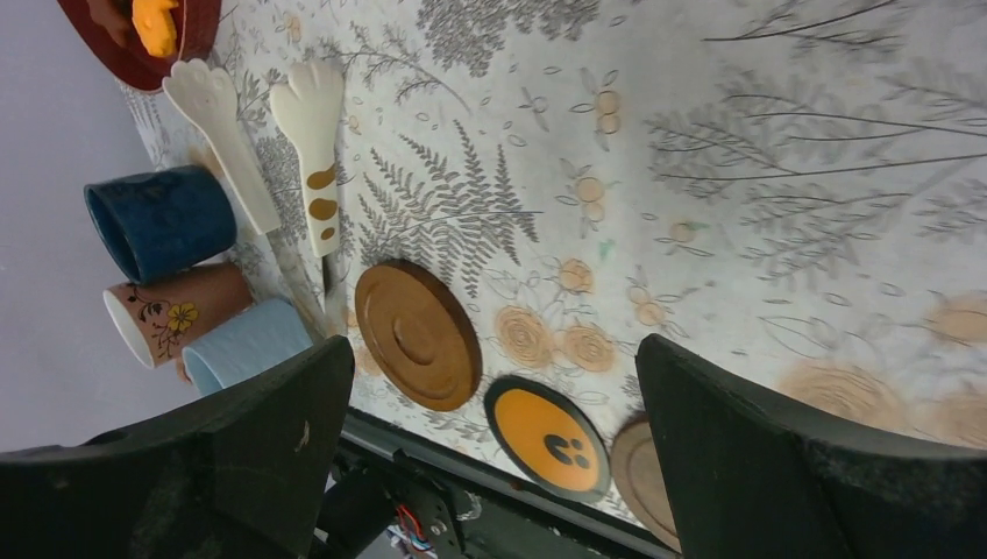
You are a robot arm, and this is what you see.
Gust hitting the plain white paw-shaped handle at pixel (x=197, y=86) on its outward-facing side: would it move left or right in the photo?
right
Rotate the picture 90 degrees anticlockwise: which edge, top or bottom, is the plain white paw-shaped handle now closer to?
bottom
